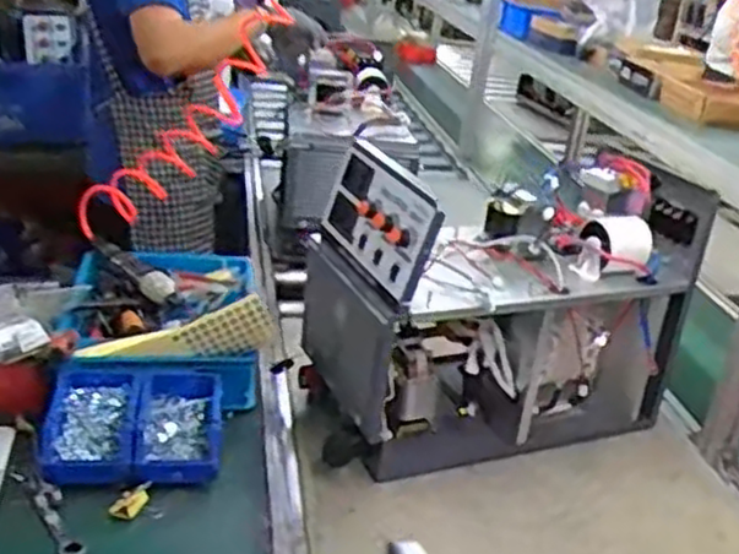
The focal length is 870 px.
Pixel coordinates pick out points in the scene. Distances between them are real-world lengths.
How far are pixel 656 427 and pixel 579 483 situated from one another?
187mm

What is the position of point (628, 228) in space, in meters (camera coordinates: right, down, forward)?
(0.356, -0.067, 1.179)

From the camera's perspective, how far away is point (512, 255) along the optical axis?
1175mm

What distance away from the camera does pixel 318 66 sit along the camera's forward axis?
6.098 ft

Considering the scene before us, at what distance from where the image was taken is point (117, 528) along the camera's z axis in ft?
3.175

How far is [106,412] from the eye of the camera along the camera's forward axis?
3.566 feet

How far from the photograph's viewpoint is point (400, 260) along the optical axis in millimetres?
1006

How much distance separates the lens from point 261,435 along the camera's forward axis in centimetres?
115.4

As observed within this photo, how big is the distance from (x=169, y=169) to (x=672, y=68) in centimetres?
110.0

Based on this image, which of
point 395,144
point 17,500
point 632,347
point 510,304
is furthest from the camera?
point 395,144

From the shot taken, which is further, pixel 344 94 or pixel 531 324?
pixel 344 94

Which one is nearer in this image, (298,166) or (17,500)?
(17,500)

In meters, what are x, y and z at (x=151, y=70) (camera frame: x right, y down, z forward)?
(-0.371, -0.352, 1.493)

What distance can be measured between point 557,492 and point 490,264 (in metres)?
0.318

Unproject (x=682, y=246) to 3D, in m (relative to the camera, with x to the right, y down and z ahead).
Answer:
(0.447, -0.043, 1.222)

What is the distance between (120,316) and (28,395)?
0.157 m

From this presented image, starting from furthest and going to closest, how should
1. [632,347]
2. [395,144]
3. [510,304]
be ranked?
[395,144] > [632,347] > [510,304]

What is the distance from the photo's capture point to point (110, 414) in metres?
1.086

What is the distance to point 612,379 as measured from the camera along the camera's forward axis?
1.258 m

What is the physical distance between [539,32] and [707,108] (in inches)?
25.42

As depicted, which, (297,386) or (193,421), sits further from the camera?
(297,386)

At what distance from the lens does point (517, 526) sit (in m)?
1.086

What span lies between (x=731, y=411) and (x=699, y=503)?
13.7 cm
